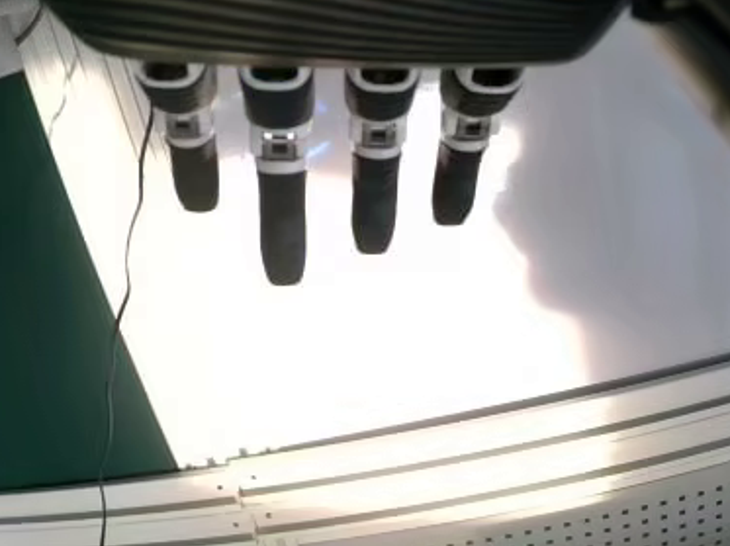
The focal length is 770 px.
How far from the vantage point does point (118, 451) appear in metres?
0.774

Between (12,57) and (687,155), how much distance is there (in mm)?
604

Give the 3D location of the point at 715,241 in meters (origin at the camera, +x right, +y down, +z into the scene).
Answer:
(0.327, -0.026, 0.674)

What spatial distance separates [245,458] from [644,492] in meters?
0.424

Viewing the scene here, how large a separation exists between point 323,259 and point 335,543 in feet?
1.095

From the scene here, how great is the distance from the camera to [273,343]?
2.337 ft

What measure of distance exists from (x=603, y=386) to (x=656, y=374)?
0.056 metres

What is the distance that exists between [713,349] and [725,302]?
5.2 centimetres

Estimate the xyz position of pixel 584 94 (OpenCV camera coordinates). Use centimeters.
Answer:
(18.5, -14.9, 62.0)

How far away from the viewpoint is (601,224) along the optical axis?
665mm

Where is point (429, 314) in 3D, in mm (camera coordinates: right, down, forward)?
(59, 38, 699)

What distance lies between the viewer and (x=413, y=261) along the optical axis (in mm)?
679

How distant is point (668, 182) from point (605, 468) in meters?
0.305

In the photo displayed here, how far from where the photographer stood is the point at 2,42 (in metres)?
0.599

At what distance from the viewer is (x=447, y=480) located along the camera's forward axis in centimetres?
76.0

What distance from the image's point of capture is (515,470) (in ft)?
2.480

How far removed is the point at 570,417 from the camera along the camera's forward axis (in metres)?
0.739

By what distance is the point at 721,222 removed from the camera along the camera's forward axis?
0.666 m
